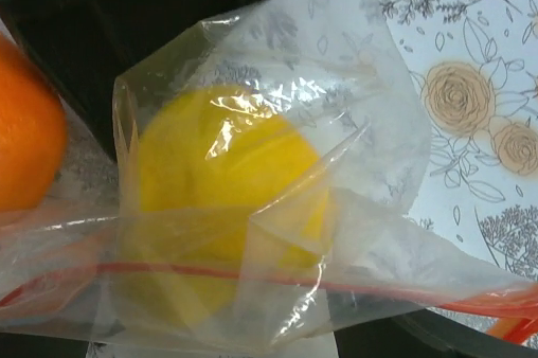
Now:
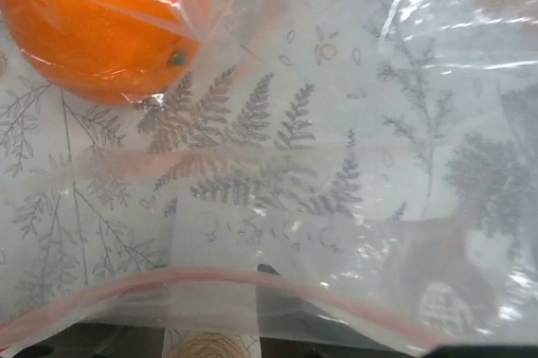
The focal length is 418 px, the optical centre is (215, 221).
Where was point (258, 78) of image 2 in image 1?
hidden
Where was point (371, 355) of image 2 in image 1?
on the gripper
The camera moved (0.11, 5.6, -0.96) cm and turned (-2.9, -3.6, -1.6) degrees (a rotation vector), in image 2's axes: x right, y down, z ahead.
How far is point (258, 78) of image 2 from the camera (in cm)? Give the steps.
In image 1: hidden, so can't triangulate
Estimated depth ≈ 19.6 cm
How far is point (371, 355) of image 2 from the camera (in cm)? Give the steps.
In image 1: it moves with the camera, so can't triangulate
Estimated depth ≈ 7.2 cm
